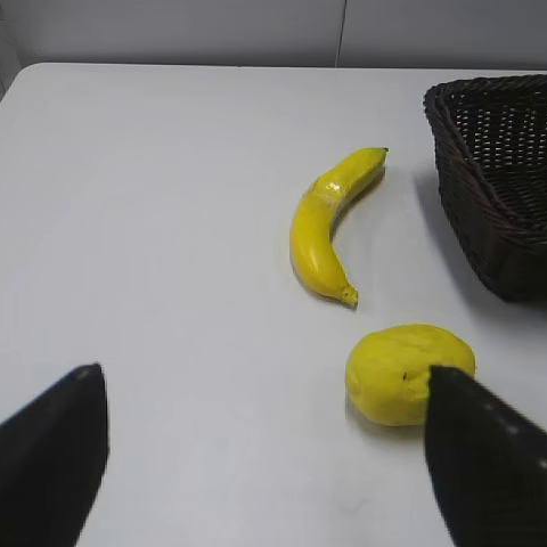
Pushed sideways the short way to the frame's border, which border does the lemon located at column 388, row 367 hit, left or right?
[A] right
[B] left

A

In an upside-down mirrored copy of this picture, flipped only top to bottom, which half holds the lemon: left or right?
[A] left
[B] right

B

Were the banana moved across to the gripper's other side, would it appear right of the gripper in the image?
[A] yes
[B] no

B

